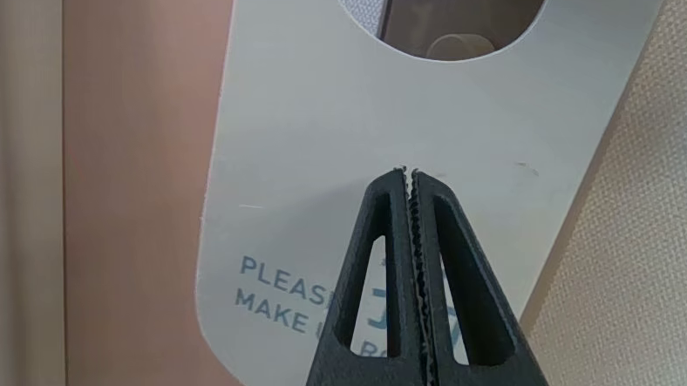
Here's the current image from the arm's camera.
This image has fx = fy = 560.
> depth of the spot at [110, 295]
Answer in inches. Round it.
about 20 in
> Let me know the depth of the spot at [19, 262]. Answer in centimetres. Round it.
about 48 cm
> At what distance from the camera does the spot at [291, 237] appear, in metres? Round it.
about 0.14 m
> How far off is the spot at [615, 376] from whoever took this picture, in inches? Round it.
about 6 in
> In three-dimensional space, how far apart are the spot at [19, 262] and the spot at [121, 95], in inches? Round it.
about 7 in
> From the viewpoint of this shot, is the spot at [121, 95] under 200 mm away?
no
